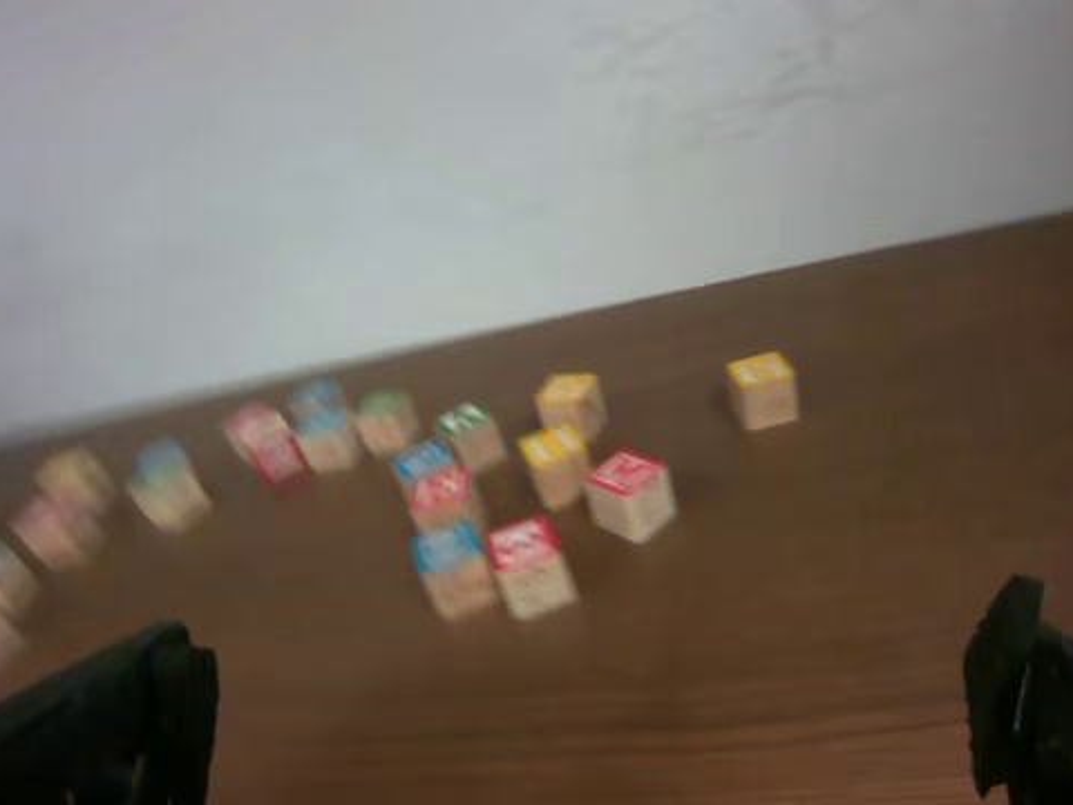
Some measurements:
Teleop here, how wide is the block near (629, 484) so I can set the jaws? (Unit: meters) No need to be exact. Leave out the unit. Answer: 0.05
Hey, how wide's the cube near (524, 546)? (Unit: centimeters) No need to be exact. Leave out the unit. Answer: 3
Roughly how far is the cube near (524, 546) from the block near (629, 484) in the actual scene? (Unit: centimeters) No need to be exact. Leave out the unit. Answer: 6
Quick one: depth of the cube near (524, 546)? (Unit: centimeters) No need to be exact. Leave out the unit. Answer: 34
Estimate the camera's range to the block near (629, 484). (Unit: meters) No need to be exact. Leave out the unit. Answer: 0.36
